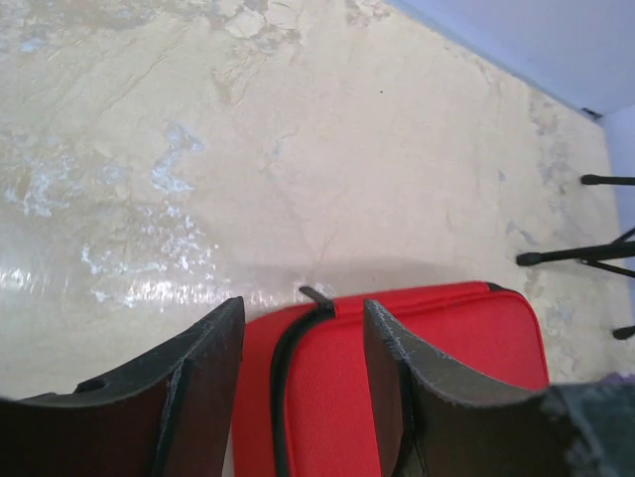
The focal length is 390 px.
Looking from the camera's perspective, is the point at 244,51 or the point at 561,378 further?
the point at 561,378

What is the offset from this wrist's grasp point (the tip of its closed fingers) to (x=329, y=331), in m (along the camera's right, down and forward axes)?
(0.012, 0.029, 0.084)

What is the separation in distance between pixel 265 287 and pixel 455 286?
15.5 cm

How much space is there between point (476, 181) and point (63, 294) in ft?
1.483

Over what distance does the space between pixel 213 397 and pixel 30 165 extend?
23.8cm

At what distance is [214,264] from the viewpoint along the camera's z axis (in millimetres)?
300

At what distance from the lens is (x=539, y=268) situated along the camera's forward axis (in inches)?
20.80

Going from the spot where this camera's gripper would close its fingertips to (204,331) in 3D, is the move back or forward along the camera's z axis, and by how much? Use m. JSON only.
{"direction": "back", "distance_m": 0.042}

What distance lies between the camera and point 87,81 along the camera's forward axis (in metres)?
0.277

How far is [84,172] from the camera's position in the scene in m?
0.265

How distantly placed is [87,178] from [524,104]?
59.9 cm

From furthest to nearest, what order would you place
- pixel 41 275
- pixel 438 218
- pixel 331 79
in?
pixel 438 218, pixel 331 79, pixel 41 275

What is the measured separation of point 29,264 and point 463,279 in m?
0.403

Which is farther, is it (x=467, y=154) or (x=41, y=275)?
(x=467, y=154)

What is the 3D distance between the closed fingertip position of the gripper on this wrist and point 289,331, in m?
0.084

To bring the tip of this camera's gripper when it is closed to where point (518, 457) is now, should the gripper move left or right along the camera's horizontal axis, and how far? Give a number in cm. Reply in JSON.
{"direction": "right", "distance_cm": 2.8}

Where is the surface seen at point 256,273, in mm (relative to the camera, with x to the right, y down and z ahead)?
(-55, 26, 316)

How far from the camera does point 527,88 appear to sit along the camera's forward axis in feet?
1.983

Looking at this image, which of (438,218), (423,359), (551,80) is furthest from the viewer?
(551,80)

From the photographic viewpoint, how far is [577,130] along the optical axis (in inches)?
26.37

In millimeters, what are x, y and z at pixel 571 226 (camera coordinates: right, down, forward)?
(387, -24, 597)

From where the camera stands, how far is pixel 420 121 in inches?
17.95

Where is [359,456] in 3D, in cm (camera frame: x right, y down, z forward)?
(2.1, 12.3, 22.1)

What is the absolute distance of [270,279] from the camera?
322 mm

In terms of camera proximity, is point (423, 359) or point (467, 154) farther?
point (467, 154)

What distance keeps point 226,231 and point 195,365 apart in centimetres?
23.1

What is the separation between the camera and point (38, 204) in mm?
248
